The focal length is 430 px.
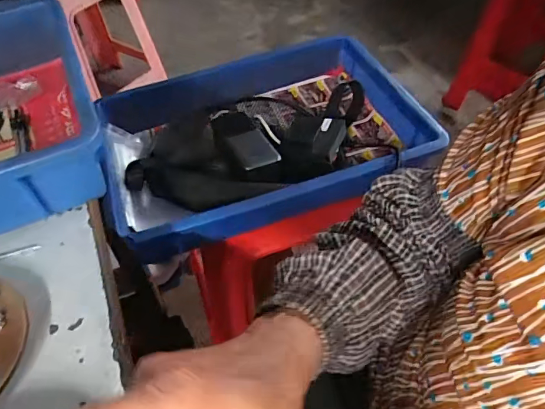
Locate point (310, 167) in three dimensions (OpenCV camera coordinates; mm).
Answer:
(51, -51, 587)

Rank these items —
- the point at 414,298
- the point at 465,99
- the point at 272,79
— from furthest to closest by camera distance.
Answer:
the point at 465,99
the point at 272,79
the point at 414,298

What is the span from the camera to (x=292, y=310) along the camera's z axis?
0.255m

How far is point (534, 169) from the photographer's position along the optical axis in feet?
0.744

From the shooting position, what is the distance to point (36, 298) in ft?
1.037

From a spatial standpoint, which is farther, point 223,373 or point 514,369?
point 514,369

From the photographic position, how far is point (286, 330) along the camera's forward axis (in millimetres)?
241

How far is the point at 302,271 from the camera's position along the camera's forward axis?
0.291m

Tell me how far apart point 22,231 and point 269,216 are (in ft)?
0.898

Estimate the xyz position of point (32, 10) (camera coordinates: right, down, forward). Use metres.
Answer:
(-0.273, -0.219, 0.467)

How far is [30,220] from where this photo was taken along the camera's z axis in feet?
1.188

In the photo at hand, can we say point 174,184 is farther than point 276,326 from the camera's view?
Yes

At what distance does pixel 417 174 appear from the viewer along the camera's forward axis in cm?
36.6

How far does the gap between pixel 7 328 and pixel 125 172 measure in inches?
12.67

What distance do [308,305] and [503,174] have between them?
135 mm

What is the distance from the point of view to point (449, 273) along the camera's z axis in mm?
333

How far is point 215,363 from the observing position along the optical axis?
0.194 metres

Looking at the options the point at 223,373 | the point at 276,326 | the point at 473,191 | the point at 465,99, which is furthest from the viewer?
the point at 465,99

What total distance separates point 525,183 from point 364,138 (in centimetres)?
43.1

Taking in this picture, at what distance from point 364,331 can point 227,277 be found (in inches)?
15.32

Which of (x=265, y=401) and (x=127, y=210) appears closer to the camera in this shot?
(x=265, y=401)

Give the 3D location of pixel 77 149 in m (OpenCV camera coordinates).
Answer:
(-0.153, -0.043, 0.327)

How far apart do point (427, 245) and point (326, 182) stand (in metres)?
0.199
